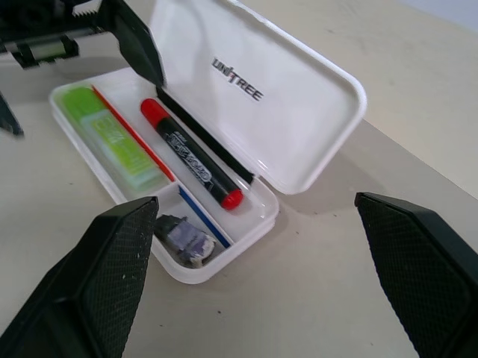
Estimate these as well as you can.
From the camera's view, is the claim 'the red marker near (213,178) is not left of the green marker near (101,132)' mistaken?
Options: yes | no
no
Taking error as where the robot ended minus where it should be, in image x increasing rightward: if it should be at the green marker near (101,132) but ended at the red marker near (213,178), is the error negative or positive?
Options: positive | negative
positive
